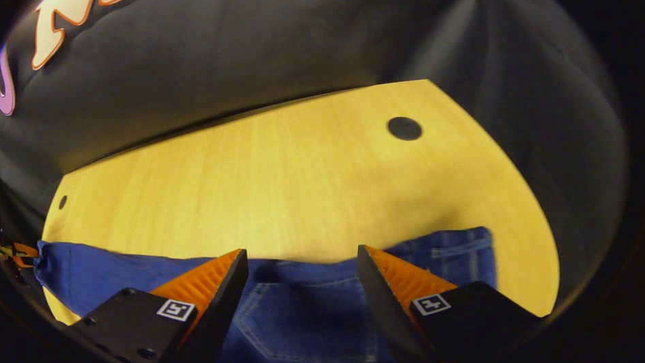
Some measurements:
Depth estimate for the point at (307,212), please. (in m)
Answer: Roughly 0.264 m.
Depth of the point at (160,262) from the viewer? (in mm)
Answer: Roughly 212 mm.
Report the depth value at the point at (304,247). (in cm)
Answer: Roughly 23.5 cm.
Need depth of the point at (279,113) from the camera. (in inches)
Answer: Roughly 15.7 in.
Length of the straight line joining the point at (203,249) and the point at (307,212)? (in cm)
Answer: Roughly 14.3 cm.
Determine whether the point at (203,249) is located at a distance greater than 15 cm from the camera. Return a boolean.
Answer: True
